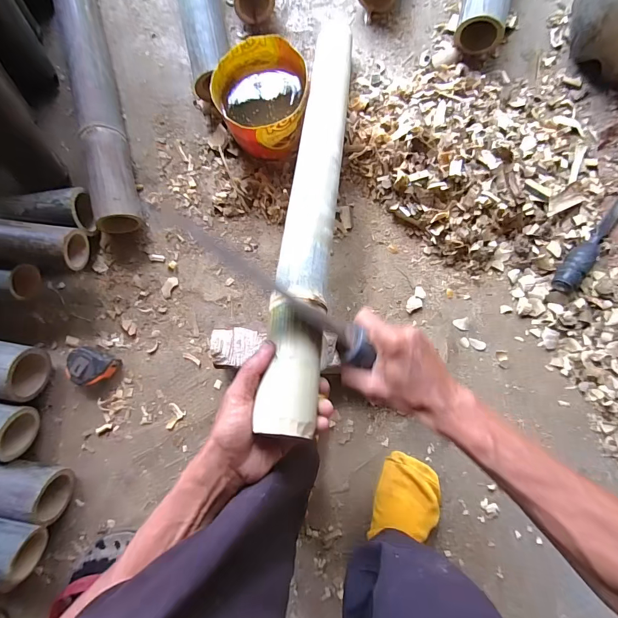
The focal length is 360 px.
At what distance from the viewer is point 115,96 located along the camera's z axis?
601mm

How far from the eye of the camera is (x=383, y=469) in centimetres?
53.9

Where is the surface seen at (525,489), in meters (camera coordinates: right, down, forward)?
(0.172, 0.143, 0.291)

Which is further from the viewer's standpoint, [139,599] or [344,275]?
[344,275]

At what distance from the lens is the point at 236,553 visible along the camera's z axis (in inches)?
9.29

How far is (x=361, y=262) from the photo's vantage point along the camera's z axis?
585 millimetres

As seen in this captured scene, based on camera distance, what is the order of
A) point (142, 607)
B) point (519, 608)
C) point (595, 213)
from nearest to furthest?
point (142, 607) < point (519, 608) < point (595, 213)

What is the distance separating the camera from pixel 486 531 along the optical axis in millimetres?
527

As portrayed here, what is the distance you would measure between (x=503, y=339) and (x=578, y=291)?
0.435 ft

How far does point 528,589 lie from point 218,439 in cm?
51.5

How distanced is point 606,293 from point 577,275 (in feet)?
0.219

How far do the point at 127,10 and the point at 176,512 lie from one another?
32.28 inches

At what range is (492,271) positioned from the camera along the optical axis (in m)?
0.571

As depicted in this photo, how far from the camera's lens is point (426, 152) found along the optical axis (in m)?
0.546

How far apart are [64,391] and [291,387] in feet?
1.559

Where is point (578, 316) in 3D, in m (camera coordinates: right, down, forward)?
(0.402, 0.009, 0.538)

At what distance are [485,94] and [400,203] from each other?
0.242 meters

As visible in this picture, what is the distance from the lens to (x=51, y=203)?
0.533 metres

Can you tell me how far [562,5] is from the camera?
2.010ft

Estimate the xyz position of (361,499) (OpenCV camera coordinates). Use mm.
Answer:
(79, 285, 546)

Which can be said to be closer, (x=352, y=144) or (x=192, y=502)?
(x=192, y=502)

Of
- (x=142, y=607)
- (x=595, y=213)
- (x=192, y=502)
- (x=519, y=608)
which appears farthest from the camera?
(x=595, y=213)

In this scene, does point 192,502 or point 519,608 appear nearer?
point 192,502
